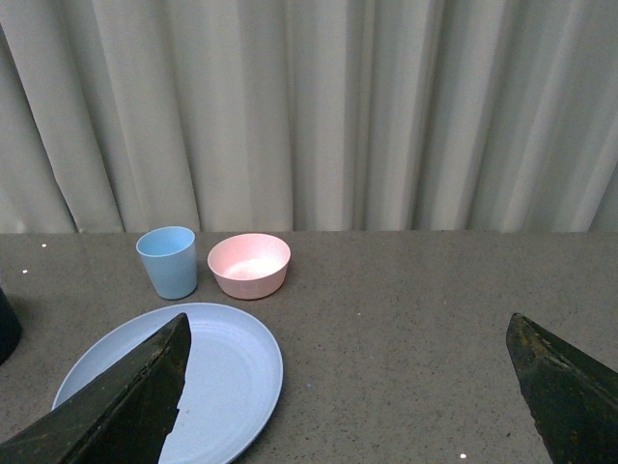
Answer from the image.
**What horizontal-and-vertical displacement aligns the gripper with the plate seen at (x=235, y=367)? Answer in cm. Reply in plain English.**
About 9.1 cm left and 26.8 cm down.

**How far off is the plate from whoever took this picture? Answer in cm. Reply in plain English.**
About 42.4 cm from the camera.

